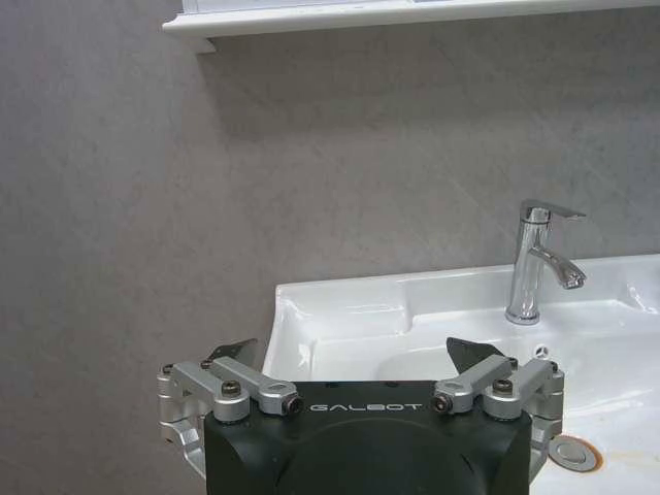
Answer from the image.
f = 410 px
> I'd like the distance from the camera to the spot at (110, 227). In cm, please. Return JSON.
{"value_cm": 65.6}
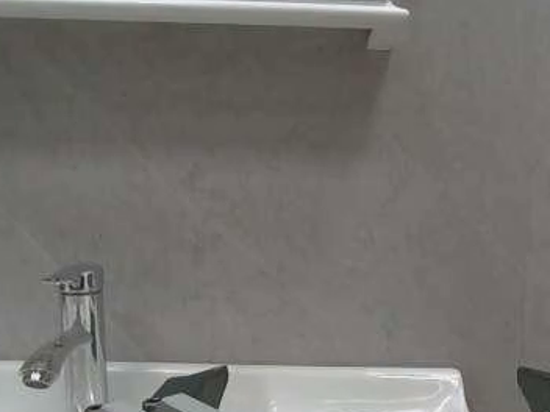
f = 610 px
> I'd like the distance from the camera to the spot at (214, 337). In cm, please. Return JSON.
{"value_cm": 70.8}
